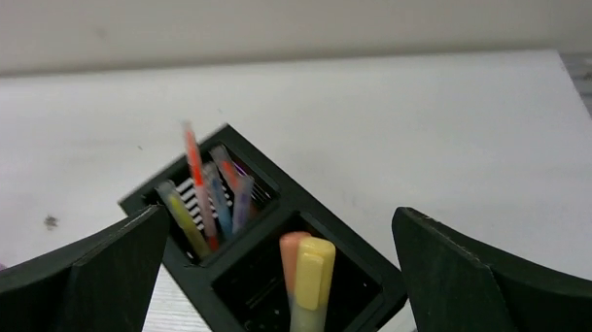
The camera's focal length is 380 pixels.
Toward which side of the photo does the black organizer at (234, 286) have to be moved to sit in line with the gripper?

right

Which lateral direction increases the gripper's distance from the yellow highlighter at (316, 252)?

left

